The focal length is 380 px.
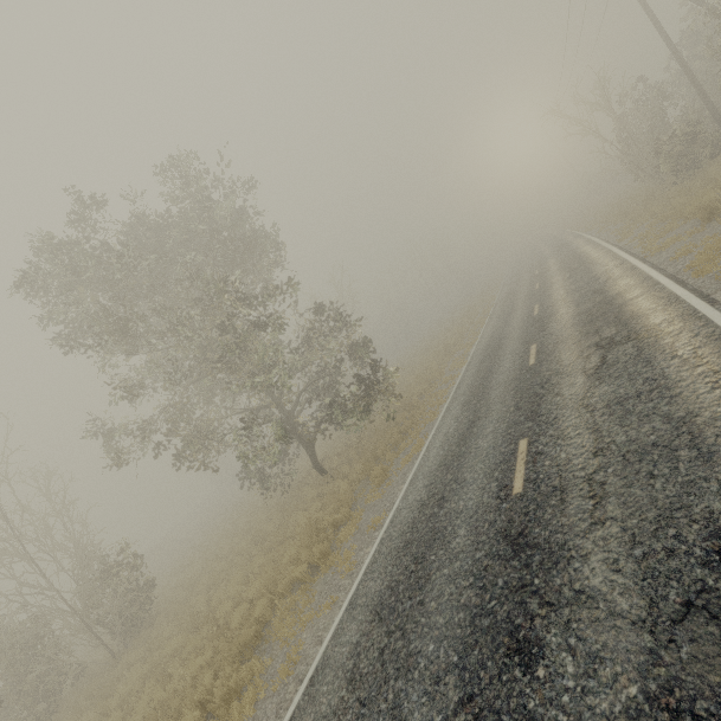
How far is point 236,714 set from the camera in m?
6.47

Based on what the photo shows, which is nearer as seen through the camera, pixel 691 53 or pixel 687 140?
pixel 687 140

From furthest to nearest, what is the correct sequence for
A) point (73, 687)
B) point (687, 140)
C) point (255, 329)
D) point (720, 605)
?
point (687, 140) → point (73, 687) → point (255, 329) → point (720, 605)

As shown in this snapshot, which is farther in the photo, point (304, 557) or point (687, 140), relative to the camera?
point (687, 140)

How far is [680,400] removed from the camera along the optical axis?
551cm

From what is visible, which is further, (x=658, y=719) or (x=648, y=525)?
(x=648, y=525)

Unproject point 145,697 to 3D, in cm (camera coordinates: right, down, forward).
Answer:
(-538, 840, 944)

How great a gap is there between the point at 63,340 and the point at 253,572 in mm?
10262

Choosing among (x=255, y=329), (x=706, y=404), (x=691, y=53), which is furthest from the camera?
(x=691, y=53)

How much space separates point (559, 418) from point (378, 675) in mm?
5193

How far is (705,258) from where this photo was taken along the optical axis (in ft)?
31.2

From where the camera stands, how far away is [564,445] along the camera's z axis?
21.1 ft

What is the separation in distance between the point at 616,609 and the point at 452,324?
32723 mm

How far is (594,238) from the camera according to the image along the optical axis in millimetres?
22691

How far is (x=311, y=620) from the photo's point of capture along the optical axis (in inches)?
305

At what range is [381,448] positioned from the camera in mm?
14345

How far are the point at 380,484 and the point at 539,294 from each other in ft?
43.1

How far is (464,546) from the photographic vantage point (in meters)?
5.95

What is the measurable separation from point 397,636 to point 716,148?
24035mm

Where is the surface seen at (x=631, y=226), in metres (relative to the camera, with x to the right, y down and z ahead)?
(13.60, -6.73, 19.21)

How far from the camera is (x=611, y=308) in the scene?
1056cm

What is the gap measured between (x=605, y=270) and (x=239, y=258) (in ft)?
47.7
